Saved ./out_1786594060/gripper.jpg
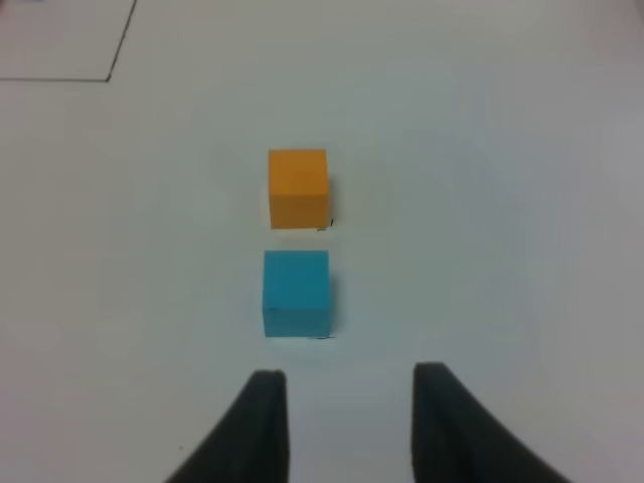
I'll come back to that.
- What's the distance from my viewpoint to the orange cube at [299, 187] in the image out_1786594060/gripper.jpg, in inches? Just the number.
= 16.2
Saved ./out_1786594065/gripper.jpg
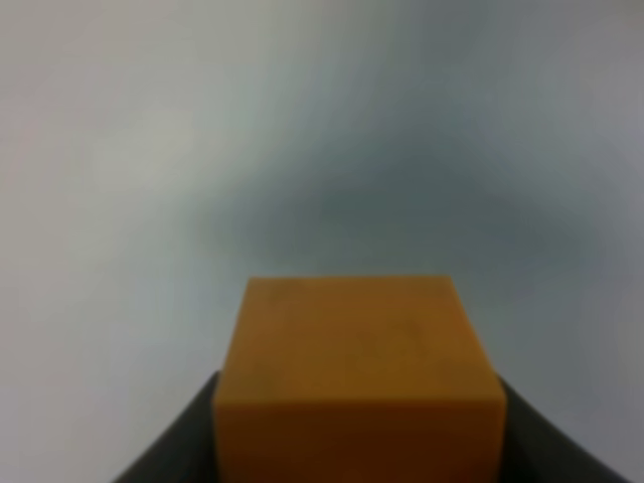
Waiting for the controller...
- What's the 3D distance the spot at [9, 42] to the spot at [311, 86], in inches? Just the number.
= 4.0
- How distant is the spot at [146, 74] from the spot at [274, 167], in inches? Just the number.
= 2.1
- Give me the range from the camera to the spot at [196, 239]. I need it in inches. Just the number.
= 8.9
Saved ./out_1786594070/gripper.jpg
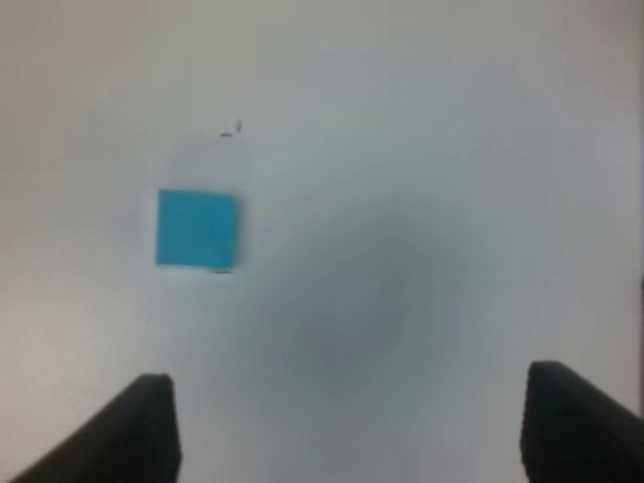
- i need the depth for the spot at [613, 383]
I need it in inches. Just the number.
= 16.6
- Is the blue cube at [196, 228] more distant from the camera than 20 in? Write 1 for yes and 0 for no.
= 0
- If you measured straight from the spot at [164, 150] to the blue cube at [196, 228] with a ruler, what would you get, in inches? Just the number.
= 2.8
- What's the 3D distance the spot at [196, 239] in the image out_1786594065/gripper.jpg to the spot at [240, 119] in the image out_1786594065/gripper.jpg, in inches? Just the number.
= 1.8
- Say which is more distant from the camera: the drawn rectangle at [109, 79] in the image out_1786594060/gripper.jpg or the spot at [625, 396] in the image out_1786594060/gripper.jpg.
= drawn rectangle at [109, 79] in the image out_1786594060/gripper.jpg
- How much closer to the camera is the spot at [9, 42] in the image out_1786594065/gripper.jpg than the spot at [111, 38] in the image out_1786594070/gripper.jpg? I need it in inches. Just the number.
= 6.5
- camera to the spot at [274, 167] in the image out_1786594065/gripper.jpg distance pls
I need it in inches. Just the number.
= 8.7
